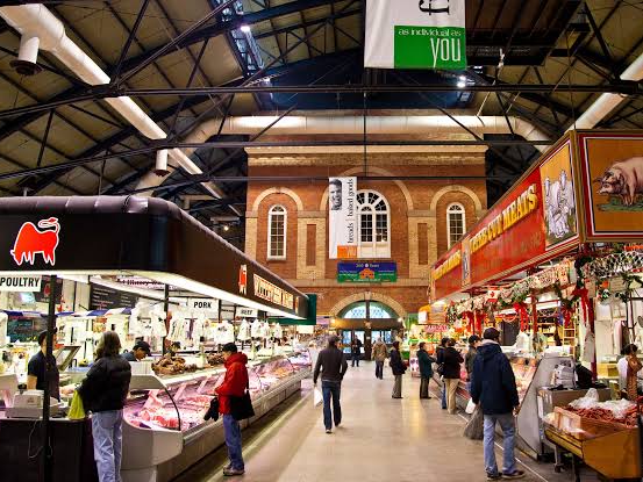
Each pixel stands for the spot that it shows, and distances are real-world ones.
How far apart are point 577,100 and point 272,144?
394 inches

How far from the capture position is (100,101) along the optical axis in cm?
1586

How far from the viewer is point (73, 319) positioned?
1014 centimetres

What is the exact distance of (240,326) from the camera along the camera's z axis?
12206 mm

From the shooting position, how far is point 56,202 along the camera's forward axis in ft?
15.6

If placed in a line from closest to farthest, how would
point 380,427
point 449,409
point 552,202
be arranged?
point 552,202, point 380,427, point 449,409

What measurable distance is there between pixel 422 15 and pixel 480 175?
61.1 feet

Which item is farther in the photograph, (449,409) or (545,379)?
(449,409)

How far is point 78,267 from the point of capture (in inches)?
181

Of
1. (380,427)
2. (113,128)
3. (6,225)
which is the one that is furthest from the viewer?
(113,128)

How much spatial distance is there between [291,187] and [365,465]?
19963 millimetres

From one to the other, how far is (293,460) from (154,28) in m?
11.9

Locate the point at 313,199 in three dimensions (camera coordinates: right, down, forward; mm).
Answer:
(-358, -1988, 25294)

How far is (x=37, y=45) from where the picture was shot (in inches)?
372

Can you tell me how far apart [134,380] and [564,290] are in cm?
551

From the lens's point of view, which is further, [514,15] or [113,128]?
[113,128]

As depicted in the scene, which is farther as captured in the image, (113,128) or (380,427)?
(113,128)

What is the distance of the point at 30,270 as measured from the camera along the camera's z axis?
4643 millimetres

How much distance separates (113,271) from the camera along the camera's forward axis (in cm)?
460

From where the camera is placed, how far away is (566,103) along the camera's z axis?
1788 centimetres

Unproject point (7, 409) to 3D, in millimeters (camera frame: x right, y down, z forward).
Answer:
(-2639, 1423, 4664)

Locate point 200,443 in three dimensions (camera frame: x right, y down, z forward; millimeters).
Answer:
(-1384, 2331, 6223)

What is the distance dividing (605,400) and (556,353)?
123 cm
